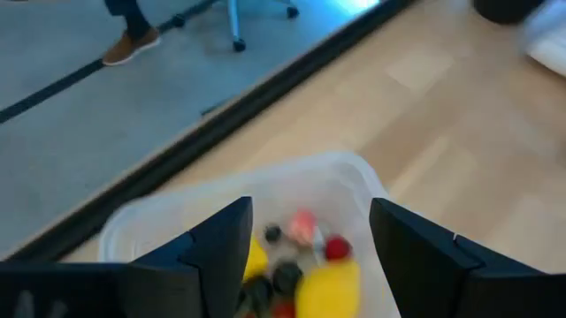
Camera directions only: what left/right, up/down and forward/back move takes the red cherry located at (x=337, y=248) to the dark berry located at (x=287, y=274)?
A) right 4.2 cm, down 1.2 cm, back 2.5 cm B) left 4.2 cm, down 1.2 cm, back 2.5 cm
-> B) left 4.2 cm, down 1.2 cm, back 2.5 cm
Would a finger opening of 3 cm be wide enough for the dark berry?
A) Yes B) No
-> A) Yes
